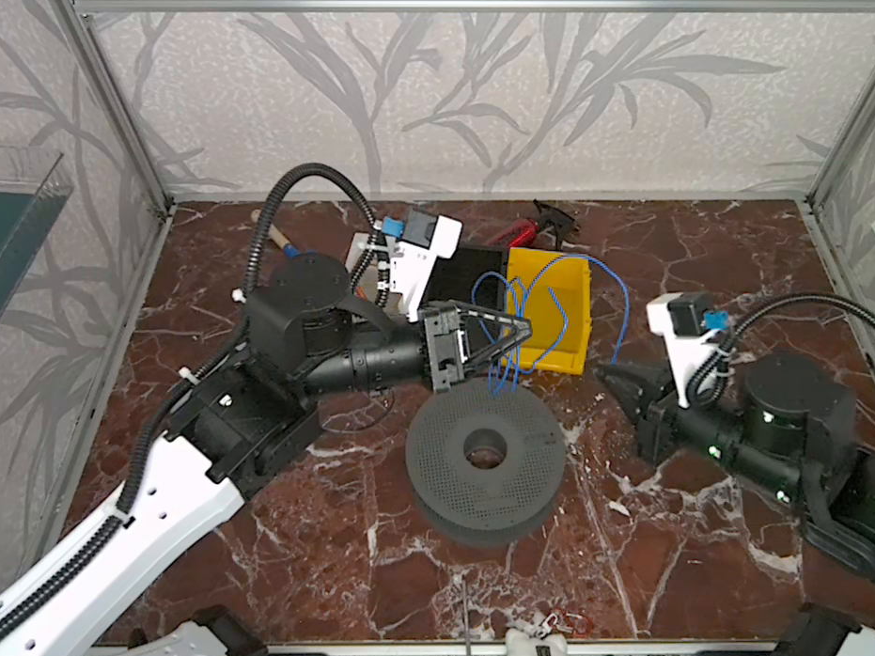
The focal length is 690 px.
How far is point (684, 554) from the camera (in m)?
0.853
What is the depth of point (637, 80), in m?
1.104
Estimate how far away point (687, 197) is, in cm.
125.1
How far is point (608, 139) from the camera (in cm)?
119.5
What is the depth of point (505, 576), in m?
0.833
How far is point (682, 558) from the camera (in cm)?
84.9
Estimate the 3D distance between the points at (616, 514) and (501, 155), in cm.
62.3
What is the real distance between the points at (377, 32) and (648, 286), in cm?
58.1
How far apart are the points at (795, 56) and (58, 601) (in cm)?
113.5
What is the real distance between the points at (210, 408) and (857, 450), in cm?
49.0
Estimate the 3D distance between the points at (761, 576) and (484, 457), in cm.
36.4
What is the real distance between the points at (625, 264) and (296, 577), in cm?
69.5
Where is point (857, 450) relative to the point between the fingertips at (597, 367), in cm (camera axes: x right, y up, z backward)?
17.4, -4.3, 13.9
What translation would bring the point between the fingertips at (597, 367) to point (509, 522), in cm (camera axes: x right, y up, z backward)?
-7.6, -20.3, -13.3
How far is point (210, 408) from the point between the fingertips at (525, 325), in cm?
26.2
